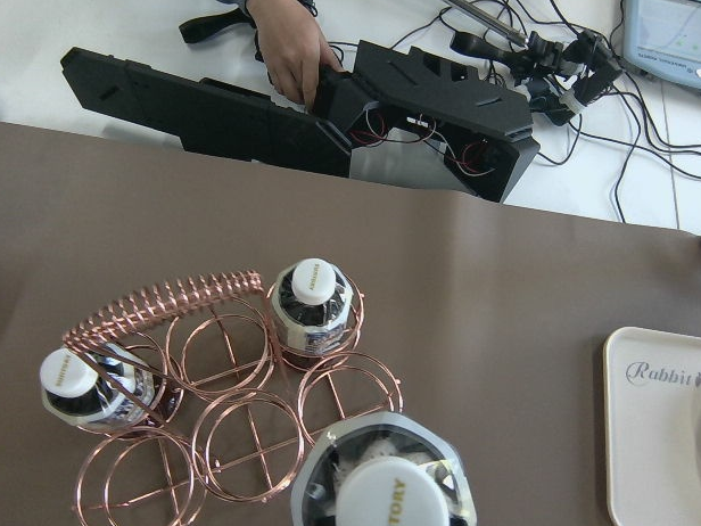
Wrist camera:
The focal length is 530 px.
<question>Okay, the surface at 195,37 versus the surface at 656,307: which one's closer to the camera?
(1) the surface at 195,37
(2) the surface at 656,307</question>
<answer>2</answer>
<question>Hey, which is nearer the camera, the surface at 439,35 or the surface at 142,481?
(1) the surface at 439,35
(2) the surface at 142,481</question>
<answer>2</answer>
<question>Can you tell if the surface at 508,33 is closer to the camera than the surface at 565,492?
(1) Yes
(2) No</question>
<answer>2</answer>
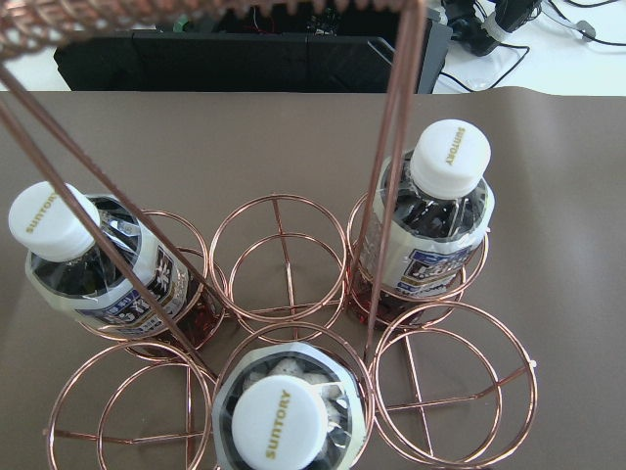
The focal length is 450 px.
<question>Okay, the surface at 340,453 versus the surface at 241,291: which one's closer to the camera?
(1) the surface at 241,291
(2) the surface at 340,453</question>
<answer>2</answer>
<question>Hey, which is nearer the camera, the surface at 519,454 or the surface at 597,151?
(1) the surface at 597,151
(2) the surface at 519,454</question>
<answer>2</answer>
